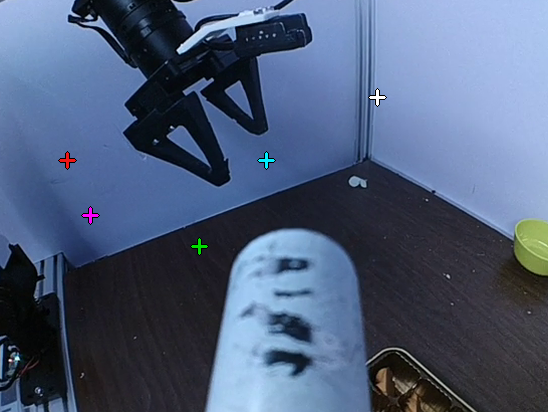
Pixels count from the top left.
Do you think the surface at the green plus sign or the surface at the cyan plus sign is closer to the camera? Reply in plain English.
That's the surface at the green plus sign.
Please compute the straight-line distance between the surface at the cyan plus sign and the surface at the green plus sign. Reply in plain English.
Around 248 mm, point to point.
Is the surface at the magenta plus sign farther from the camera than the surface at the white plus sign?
No
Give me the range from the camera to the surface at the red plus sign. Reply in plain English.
Roughly 510 mm.
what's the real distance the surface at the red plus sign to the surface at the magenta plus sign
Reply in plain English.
I get 115 mm.
